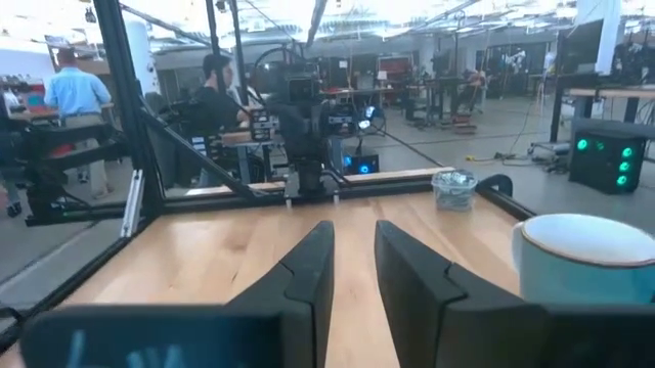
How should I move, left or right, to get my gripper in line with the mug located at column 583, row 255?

Right.

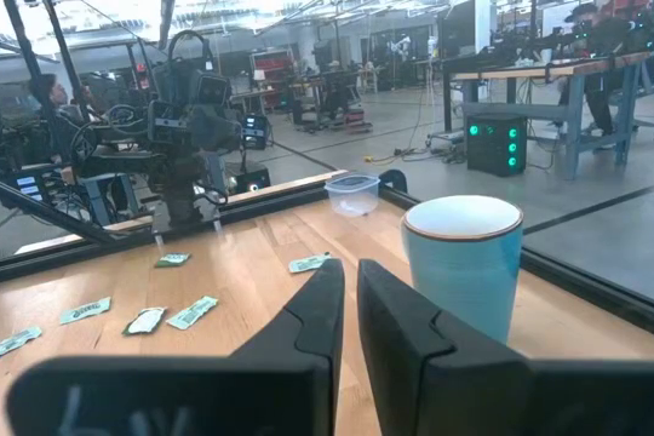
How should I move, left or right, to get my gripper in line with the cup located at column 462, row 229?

Right.

